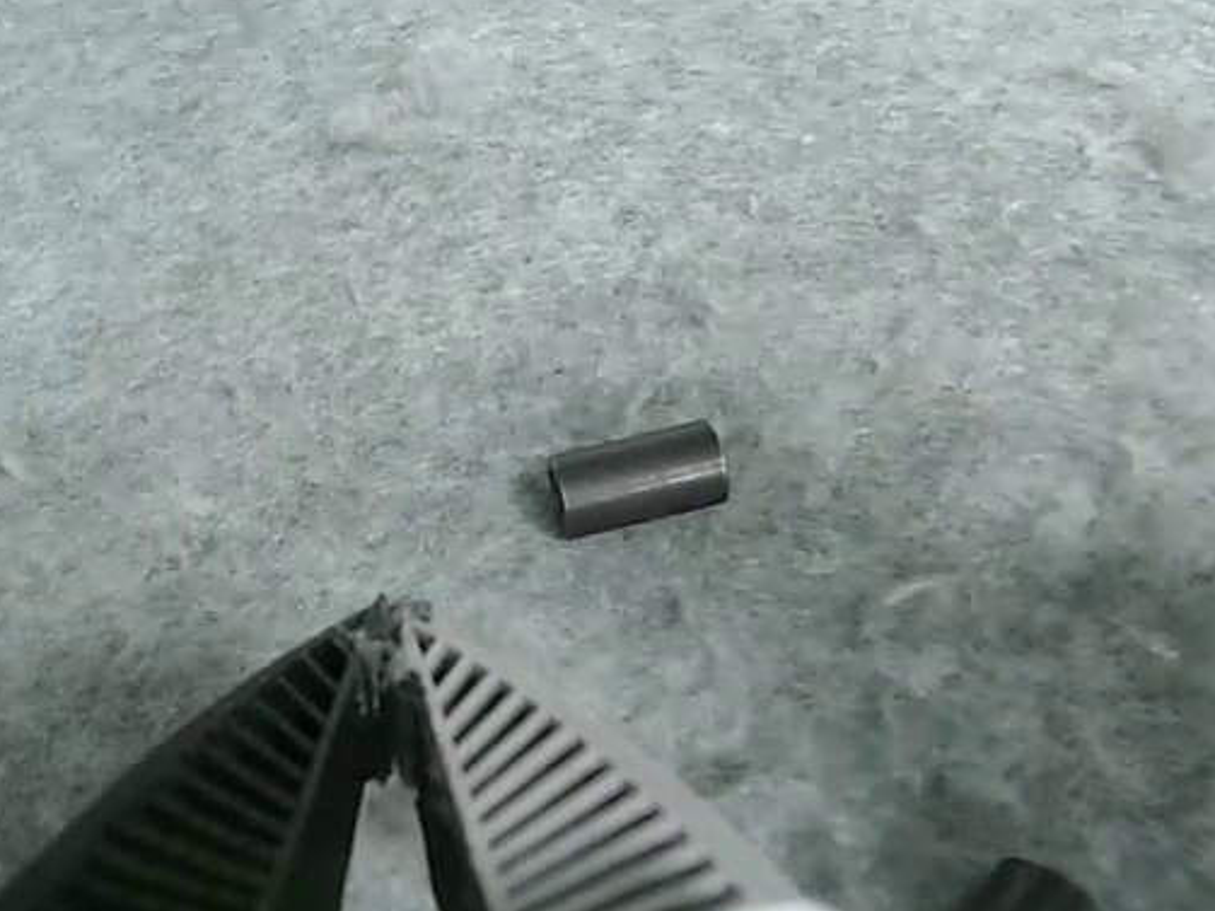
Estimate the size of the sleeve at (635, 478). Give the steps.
Physical span ≈ 3.5 cm
Edges: (555, 497), (725, 459)
Apparent span = sqrt((725 - 555)^2 + (497 - 459)^2) = 174 px
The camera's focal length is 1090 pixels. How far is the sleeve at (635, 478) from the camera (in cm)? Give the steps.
Distance from the camera = focal length * physical span / apparent span = 1090 * 3.5 / 174 = 21.9 cm
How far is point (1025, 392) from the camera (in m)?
0.232
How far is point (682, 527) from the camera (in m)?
0.223
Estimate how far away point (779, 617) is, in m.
0.210
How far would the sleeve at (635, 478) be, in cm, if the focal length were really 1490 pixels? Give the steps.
Distance from the camera = focal length * physical span / apparent span = 1490 * 3.5 / 174 = 30.0 cm
